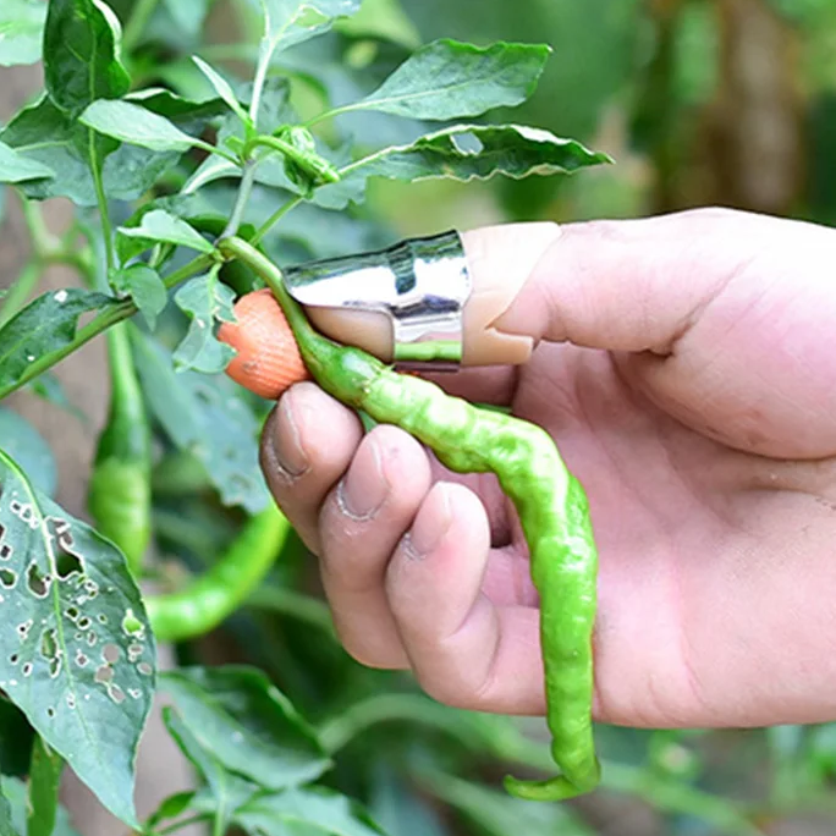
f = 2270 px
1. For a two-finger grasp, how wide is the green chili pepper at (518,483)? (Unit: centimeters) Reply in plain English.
The green chili pepper at (518,483) is approximately 1.3 centimeters in width.
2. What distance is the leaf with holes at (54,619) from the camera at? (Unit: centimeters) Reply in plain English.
From the lens, the leaf with holes at (54,619) is about 43.1 centimeters away.
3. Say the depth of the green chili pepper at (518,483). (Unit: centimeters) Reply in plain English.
Relative to the camera, the green chili pepper at (518,483) sits at a depth of 47.3 centimeters.
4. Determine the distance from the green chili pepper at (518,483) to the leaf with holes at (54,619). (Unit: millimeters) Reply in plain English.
In the real scene, the green chili pepper at (518,483) and the leaf with holes at (54,619) are separated by 104 millimeters, point to point.
